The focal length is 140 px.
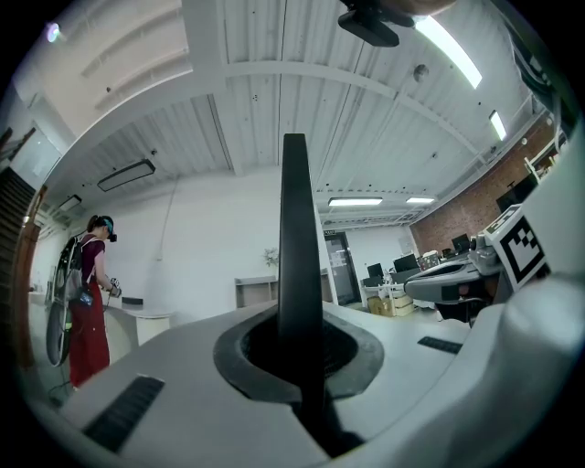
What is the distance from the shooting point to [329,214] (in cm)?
360.9

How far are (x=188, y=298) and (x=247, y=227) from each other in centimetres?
104.0

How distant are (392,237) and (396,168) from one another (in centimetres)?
374.6

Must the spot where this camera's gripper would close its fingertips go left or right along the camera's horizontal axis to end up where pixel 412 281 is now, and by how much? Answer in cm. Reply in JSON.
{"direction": "right", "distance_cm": 16.0}

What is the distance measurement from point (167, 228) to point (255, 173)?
1443mm

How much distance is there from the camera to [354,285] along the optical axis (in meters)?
4.26

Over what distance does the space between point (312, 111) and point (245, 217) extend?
153.2 cm

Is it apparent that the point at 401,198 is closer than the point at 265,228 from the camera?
No

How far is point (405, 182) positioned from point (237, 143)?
12.545 ft

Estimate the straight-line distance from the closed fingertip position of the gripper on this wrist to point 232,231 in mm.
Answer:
1596

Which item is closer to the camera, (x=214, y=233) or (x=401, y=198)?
(x=214, y=233)

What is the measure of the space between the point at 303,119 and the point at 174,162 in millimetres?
1888

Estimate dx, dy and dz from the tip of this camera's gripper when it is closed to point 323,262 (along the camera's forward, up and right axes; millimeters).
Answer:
(1405, -279, 331)

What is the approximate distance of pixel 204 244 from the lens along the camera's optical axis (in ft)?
4.71

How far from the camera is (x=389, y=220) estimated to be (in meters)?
4.86

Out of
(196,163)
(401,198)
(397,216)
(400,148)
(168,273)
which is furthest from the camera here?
(397,216)

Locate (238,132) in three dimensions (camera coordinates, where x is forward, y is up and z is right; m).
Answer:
(1.423, 1.262, -0.683)

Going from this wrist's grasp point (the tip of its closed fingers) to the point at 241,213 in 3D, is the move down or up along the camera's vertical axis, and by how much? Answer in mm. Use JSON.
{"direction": "up", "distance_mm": 301}

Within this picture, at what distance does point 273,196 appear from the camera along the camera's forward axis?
70.10 inches

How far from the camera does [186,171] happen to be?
1714 millimetres

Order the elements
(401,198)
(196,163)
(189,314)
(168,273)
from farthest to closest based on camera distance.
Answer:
1. (401,198)
2. (196,163)
3. (168,273)
4. (189,314)

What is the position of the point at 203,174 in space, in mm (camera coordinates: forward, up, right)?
(1819, 918, -1386)

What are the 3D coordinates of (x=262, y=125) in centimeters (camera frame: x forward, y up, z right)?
(141.5, 131.9, -37.0)

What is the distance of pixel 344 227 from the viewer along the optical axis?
4.43 m

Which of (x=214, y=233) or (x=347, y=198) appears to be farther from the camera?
(x=347, y=198)

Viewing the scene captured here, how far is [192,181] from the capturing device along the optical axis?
1749mm

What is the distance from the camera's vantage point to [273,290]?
53.19 inches
